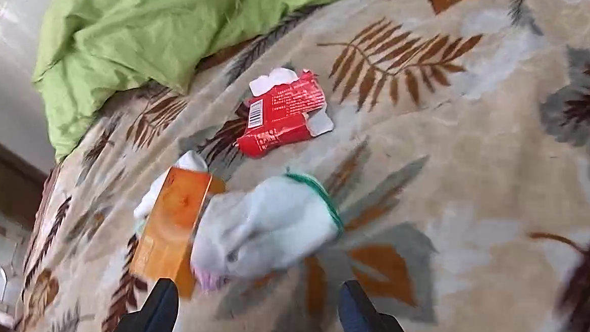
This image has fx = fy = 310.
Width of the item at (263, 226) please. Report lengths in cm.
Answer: 5.6 centimetres
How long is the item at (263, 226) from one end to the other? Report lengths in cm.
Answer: 9.6 centimetres
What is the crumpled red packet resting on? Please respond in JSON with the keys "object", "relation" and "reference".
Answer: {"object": "crumpled red packet", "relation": "on", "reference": "leaf-patterned fabric"}
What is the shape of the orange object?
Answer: The orange object has the shape of a rectangular box.
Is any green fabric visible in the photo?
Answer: Yes, green fabric is visible in the photo.
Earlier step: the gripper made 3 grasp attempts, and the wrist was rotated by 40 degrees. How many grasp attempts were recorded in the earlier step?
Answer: The earlier step recorded 3 grasp attempts.
